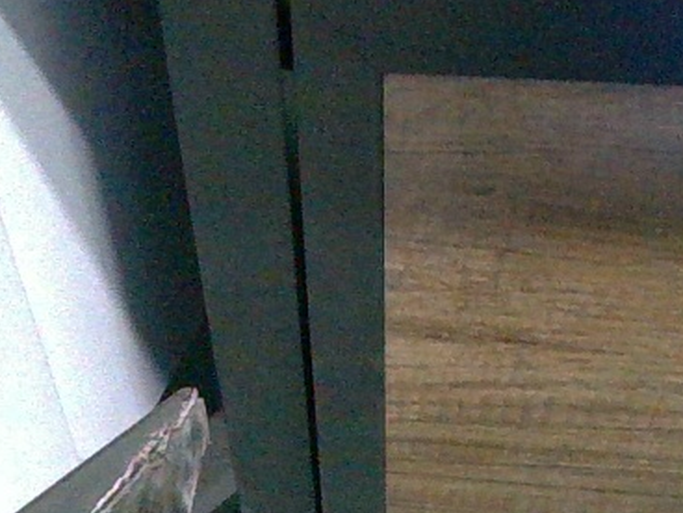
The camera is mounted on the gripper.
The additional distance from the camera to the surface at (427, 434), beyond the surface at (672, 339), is four centimetres.
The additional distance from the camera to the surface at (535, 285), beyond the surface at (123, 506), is seventeen centimetres.
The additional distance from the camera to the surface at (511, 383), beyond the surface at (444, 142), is five centimetres.
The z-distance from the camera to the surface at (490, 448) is thirty centimetres.
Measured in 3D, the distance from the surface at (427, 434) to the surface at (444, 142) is thirteen centimetres.
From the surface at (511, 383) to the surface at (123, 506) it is twenty-two centimetres.
